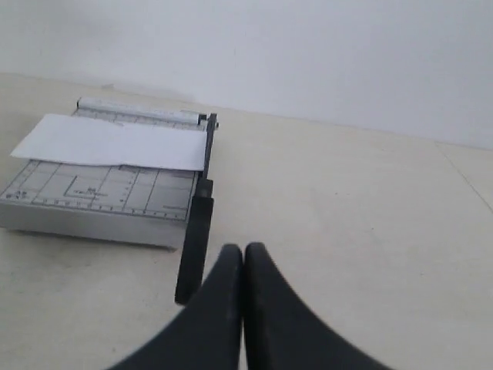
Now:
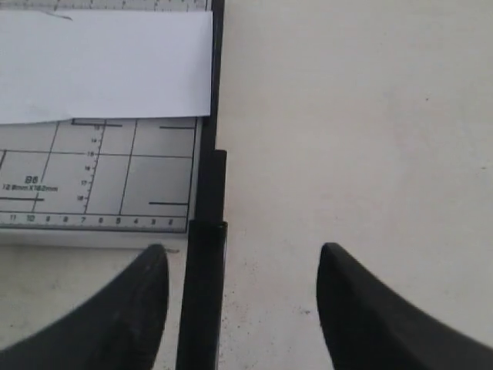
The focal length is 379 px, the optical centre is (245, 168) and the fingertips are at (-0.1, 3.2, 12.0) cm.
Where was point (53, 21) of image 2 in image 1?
[113, 125]
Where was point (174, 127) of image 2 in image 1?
[181, 176]
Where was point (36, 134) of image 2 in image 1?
[96, 171]
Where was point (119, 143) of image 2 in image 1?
[147, 180]
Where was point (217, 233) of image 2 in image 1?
[208, 203]
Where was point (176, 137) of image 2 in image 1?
[182, 181]
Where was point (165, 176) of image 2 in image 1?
[173, 196]
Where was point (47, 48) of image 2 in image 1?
[108, 135]
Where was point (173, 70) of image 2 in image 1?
[182, 151]
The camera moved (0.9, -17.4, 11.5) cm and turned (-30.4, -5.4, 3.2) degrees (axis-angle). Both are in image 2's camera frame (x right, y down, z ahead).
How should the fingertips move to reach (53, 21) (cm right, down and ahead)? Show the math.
Same point in image 1: (113, 125)
Lens distortion: small
With the camera's turn undone = (113, 125) rotated by (30.4, 5.4, -3.2) degrees = (118, -101)
Shift in y = -101 - 21 = -122 px
Pixels from centre = -101 - 168 = -269 px
Depth = (focal length · move down - pixels from centre · move ahead) / shift = (379 · (-17.4) - (-269) · 11.5) / (-122) = (-6594.6 - (-3093.5)) / (-122) = -3501.1 / (-122) = 28.7 cm
Right of the camera ≈ -14.4 cm
Down from the camera ≈ -11.0 cm
Offset = (right, down, depth) - fingertips = (-14.4, -11.0, 28.7) - (-0.1, 3.2, 12.0) = (-14.3, -14.2, 16.7) cm
Between the fingers? no
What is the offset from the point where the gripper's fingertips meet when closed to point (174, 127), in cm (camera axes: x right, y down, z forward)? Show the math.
Same point in image 1: (181, 176)
Lens distortion: small
With the camera's turn undone = (181, 176) rotated by (30.4, 5.4, -3.2) degrees = (206, -39)
Shift in y = -39 - 127 = -166 px
Pixels from centre = -39 - 168 = -207 px
Depth = (focal length · move down - pixels from centre · move ahead) / shift = (379 · (-17.4) - (-207) · 11.5) / (-166) = (-6594.6 - (-2380.5)) / (-166) = -4214.1 / (-166) = 25.4 cm
Right of the camera = (x - centre x) · depth / focal length = (174 - 245) · 25.4 / 379 = -4.8 cm
Down from the camera = (y - centre y) · depth / focal length = (127 - 168) · 25.4 / 379 = -2.7 cm
Offset = (right, down, depth) - fingertips = (-4.8, -2.7, 25.4) - (-0.1, 3.2, 12.0) = (-4.7, -5.9, 13.4) cm
Between the fingers? no
